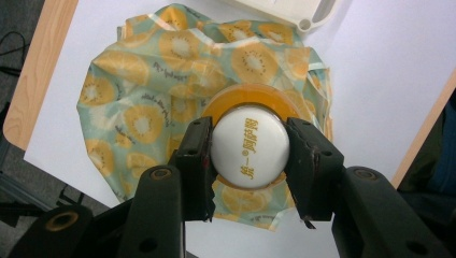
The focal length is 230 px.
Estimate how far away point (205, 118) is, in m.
0.107
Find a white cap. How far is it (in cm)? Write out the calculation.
Pixel: (251, 142)
Edge pixels: (250, 106), (250, 187)
Size in the image = 187 - 106 = 81 px
Actual size: about 3.3 cm
Depth = focal length * actual size / size in the image = 230 * 3.3 / 81 = 9.4 cm
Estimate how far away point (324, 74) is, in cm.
28.0
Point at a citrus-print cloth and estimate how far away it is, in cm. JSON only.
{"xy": [180, 56], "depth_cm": 24.1}
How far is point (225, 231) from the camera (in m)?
0.327
